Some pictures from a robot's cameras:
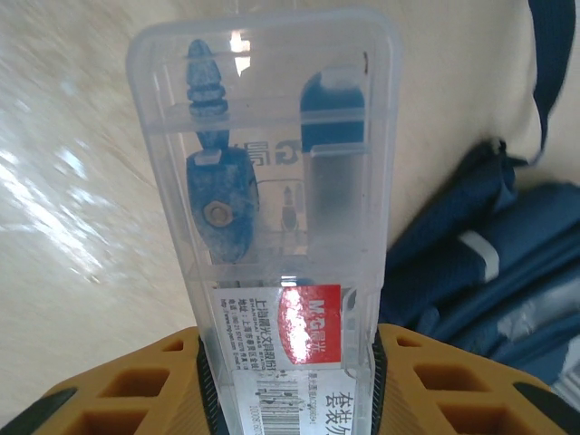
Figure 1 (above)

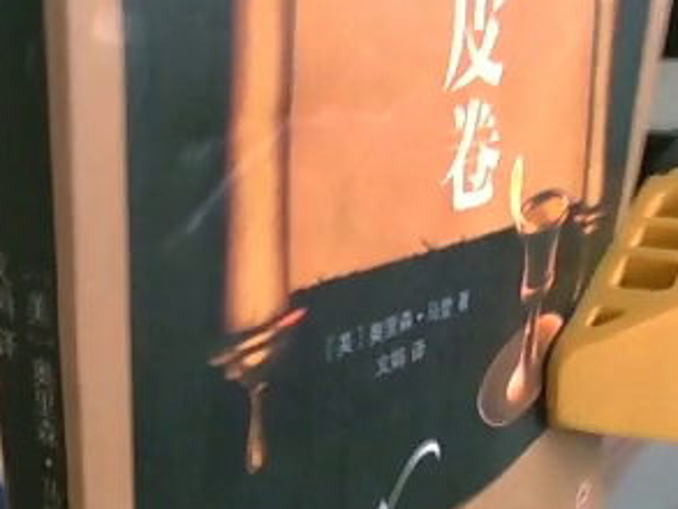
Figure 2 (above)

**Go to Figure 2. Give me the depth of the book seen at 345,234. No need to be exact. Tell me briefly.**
It's roughly 11cm from the lens.

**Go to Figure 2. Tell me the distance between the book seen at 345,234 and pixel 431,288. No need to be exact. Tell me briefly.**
Just about 2cm.

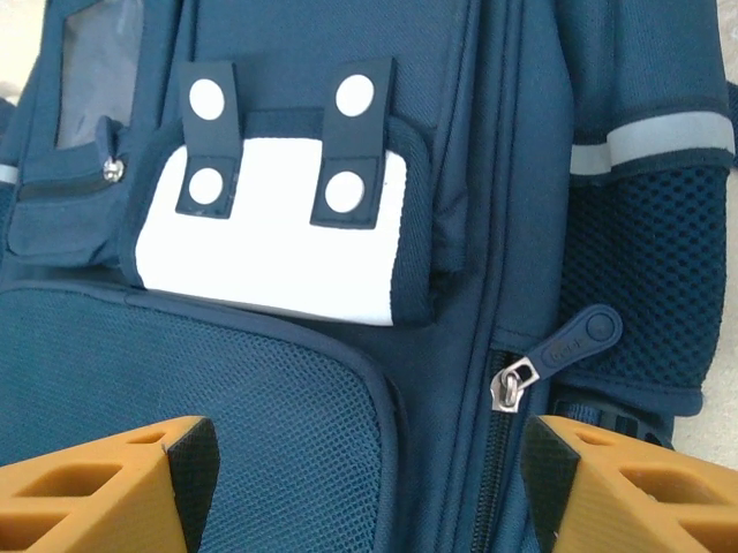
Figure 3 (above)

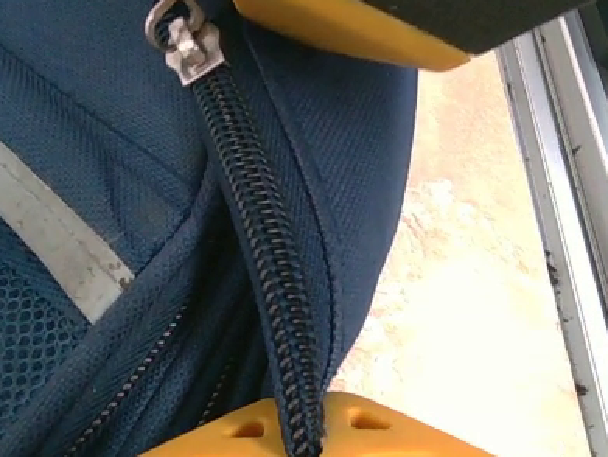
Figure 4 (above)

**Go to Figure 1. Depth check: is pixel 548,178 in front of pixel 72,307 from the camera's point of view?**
Nope.

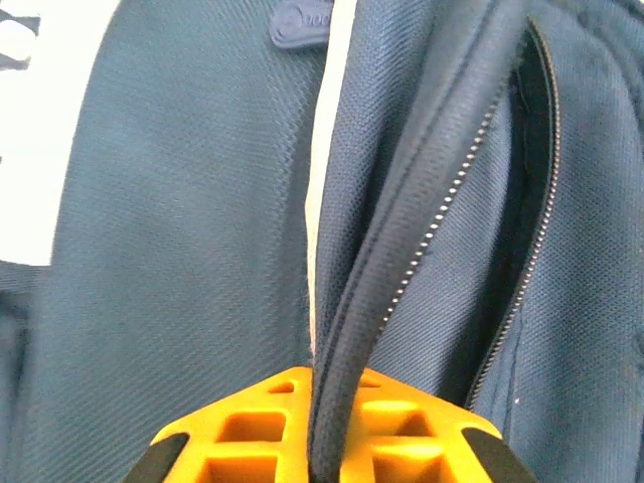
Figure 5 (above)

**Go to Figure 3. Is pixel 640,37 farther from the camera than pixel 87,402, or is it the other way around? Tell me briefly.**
Pixel 87,402 is further.

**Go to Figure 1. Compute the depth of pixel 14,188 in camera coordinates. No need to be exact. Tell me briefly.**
The camera is 14cm from pixel 14,188.

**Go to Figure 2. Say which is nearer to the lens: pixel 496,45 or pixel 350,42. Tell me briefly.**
Pixel 350,42 sits closer.

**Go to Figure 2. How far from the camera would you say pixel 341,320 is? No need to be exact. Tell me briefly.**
Approximately 11cm.

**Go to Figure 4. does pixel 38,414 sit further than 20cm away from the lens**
Nope.

